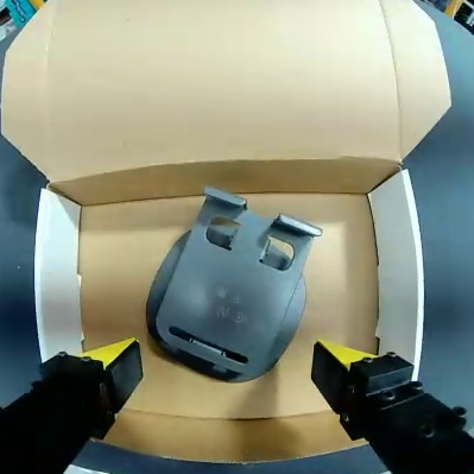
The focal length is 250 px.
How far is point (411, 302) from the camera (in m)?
0.096
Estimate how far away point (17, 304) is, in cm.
14.3
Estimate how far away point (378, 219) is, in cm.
12.5
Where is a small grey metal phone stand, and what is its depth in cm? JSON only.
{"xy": [227, 295], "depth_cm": 11.5}
